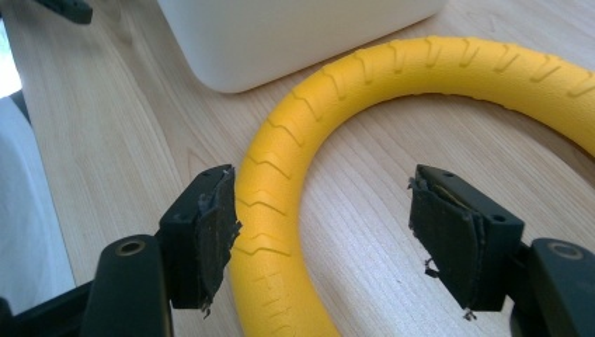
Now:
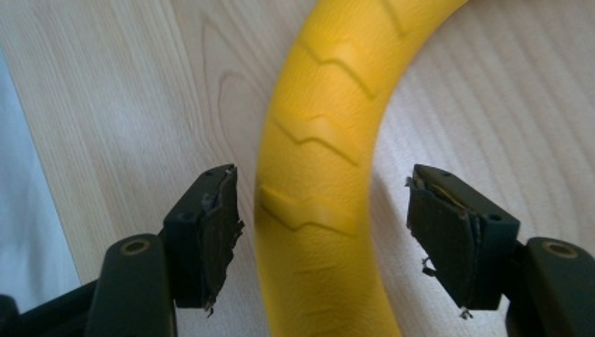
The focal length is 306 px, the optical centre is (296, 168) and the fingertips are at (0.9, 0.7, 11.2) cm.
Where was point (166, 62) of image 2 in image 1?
[164, 180]
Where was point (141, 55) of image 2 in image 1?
[147, 177]
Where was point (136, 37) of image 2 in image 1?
[145, 167]
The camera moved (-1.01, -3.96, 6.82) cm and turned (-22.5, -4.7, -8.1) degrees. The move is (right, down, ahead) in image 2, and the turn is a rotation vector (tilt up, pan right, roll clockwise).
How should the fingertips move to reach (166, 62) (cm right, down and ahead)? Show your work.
Match in image 1: (164, 180)
Lens distortion: small
Without the rotation = (164, 180) rotated by (22.5, 4.7, 8.1) degrees = (193, 39)
Disparity in x = 193 - 166 = 27 px
Pixels from centre = 193 - 296 = -103 px
Depth = (focal length * move right - pixels from centre * move ahead) / disparity = (306 * (-1.01) - (-103) * 6.82) / 27 = (-309.06 - (-702.46)) / 27 = 393.4 / 27 = 14.6 cm
Right of the camera = (x - centre x) * depth / focal length = (166 - 296) * 14.6 / 306 = -6.2 cm
Down from the camera = (y - centre y) * depth / focal length = (62 - 168) * 14.6 / 306 = -5.1 cm
From the fingertips = (right, down, depth) - fingertips = (-6.2, -5.1, 14.6) - (0.9, 0.7, 11.2) = (-7.1, -5.8, 3.4) cm
Would closing now pinch that exact spot? no
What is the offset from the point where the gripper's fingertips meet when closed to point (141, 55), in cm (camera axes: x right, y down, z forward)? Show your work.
Match in image 1: (147, 177)
Lens distortion: small
Without the rotation = (147, 177) rotated by (22.5, 4.7, 8.1) degrees = (175, 33)
Disparity in x = 175 - 141 = 34 px
Pixels from centre = 175 - 296 = -121 px
Depth = (focal length * move right - pixels from centre * move ahead) / disparity = (306 * (-1.01) - (-121) * 6.82) / 34 = (-309.06 - (-825.22)) / 34 = 516.16 / 34 = 15.2 cm
Right of the camera = (x - centre x) * depth / focal length = (141 - 296) * 15.2 / 306 = -7.7 cm
Down from the camera = (y - centre y) * depth / focal length = (55 - 168) * 15.2 / 306 = -5.6 cm
From the fingertips = (right, down, depth) - fingertips = (-7.7, -5.6, 15.2) - (0.9, 0.7, 11.2) = (-8.6, -6.3, 4.0) cm
Would closing now pinch that exact spot? no
